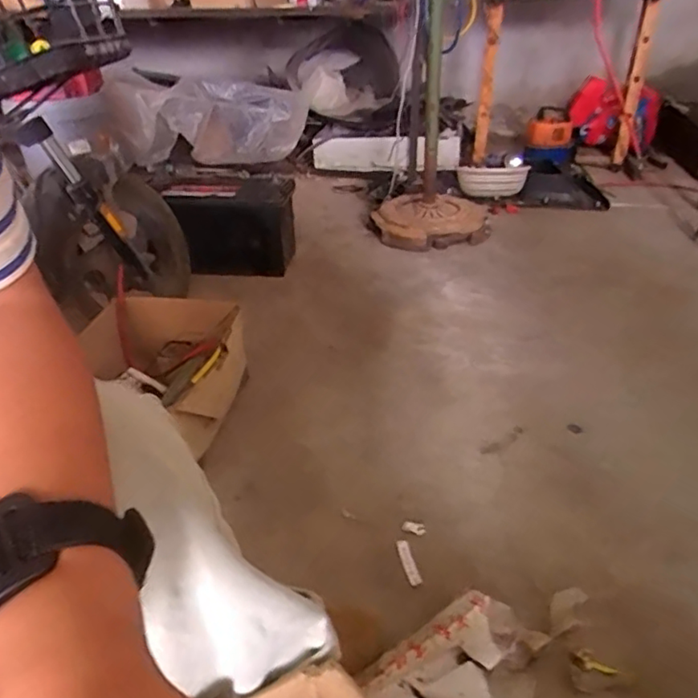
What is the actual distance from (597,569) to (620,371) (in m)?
0.484

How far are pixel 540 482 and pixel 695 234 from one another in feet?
3.921

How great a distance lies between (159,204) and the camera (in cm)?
125.0

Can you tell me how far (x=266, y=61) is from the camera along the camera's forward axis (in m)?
2.578

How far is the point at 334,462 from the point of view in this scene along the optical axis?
0.948m

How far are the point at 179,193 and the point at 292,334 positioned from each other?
19.14 inches

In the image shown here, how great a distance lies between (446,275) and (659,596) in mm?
929

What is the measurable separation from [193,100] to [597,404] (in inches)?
67.09

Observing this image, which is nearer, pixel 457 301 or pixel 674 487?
pixel 674 487

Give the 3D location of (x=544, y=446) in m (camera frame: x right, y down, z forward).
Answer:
(0.326, 0.162, 0.965)

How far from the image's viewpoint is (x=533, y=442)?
975 mm

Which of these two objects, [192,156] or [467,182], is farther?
[192,156]

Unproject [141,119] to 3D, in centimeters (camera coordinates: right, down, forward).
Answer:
(-73.6, -81.6, 205.5)

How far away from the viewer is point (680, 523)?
0.828 metres

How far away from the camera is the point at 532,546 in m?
0.798

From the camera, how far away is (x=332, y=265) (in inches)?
62.87

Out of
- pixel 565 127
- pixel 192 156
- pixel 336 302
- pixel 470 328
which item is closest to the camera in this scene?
pixel 470 328

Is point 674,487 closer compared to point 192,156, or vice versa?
point 674,487

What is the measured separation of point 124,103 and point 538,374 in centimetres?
176.8

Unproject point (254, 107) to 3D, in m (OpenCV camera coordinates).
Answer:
(-0.351, -0.895, 2.138)

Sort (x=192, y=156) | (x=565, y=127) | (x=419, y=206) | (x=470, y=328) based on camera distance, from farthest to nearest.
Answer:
(x=192, y=156) → (x=565, y=127) → (x=419, y=206) → (x=470, y=328)

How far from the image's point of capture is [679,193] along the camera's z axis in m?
2.054

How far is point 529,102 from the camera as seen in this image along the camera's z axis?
2.650 meters
